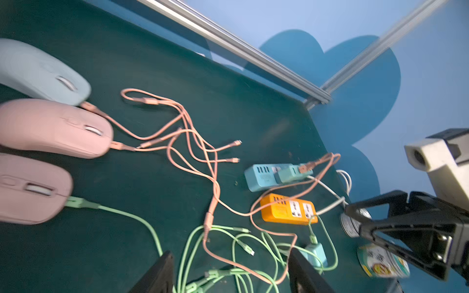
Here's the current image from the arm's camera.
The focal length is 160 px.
With respect to the fingers, the pink mouse at pixel 54,129 is located on the left.
In the pointing direction, the distance still to close between the jaws and the light blue mouse at pixel 37,73 is 6.5 inches.
Along its own axes, the gripper should go toward the light blue mouse at pixel 37,73 by 9.5 inches to the left and 3.4 inches up.
Along the tool axis, the pink mouse at pixel 54,129 sits beyond the tool tip by 4.6 inches.
